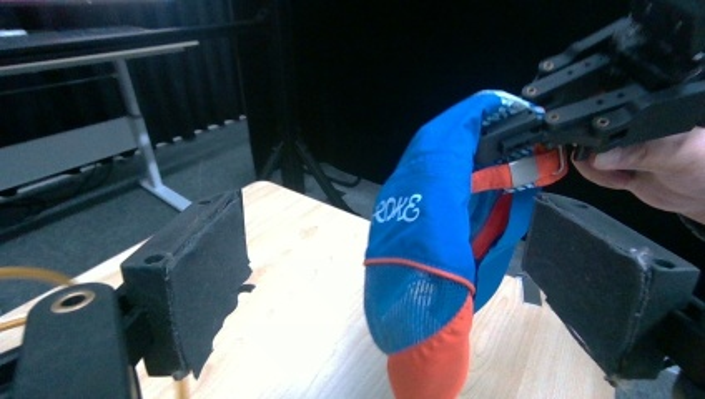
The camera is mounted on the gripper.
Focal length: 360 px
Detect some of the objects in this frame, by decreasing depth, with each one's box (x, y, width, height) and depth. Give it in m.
black tripod stand: [259, 0, 95, 213], 1.647 m
gray metal table: [0, 40, 198, 171], 1.388 m

